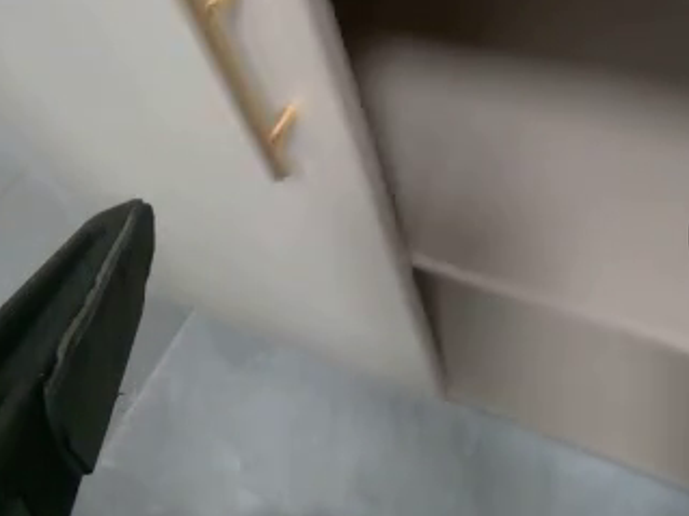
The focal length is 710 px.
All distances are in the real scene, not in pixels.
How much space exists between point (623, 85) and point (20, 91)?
50.3 cm

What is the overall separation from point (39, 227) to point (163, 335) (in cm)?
30.6

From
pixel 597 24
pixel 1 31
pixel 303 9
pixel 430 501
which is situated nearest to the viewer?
pixel 303 9

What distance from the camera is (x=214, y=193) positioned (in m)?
0.57

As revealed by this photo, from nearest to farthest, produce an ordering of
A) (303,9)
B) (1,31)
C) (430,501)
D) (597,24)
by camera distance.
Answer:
(303,9) → (1,31) → (597,24) → (430,501)

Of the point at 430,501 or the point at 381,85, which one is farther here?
the point at 430,501

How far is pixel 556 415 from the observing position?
73.1cm

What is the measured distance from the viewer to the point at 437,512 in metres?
0.86

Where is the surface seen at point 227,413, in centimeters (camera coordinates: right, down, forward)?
(-16.1, 21.4, 99.3)

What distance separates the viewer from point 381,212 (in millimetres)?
486

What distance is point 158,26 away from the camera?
39.1 centimetres

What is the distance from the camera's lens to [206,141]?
49.4cm

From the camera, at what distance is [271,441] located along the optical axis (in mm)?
958

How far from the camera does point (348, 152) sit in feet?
1.41

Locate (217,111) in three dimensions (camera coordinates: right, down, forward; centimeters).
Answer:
(-8.0, -9.3, 44.8)

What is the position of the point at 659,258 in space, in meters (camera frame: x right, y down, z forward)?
(0.231, 0.000, 0.510)

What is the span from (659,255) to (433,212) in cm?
17.8

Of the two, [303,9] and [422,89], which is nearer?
[303,9]

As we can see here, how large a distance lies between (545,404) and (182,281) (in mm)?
434

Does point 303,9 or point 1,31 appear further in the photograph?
point 1,31

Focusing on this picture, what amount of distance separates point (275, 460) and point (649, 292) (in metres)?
0.59

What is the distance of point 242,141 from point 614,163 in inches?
11.87

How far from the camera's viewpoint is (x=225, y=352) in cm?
104.0
